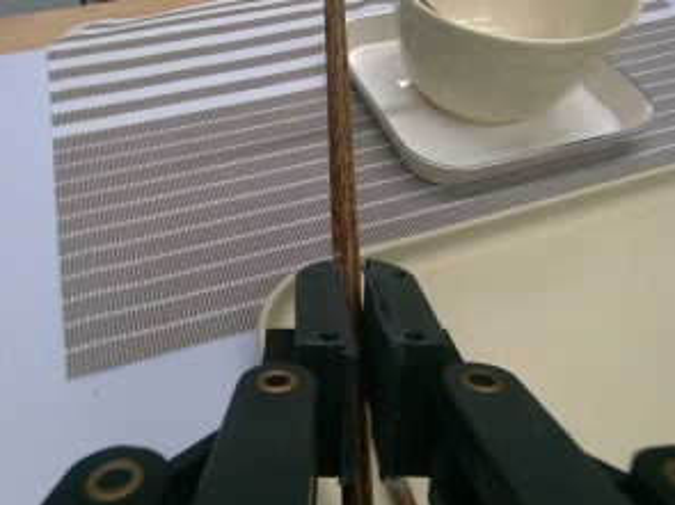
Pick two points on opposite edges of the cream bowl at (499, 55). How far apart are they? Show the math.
True span ≈ 9.3 cm
Opposite edges: (403, 61), (598, 61)
Apparent span = 598 - 403 = 195 px
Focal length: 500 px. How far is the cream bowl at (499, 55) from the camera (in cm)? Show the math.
Depth = focal length · true span / apparent span = 500 · 9.3 / 195 = 23.8 cm
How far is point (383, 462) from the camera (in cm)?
8.4
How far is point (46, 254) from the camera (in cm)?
23.4
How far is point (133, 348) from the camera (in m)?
0.20
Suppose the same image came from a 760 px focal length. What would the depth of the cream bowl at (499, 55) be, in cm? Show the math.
Depth = focal length · true span / apparent span = 760 · 9.3 / 195 = 36.2 cm
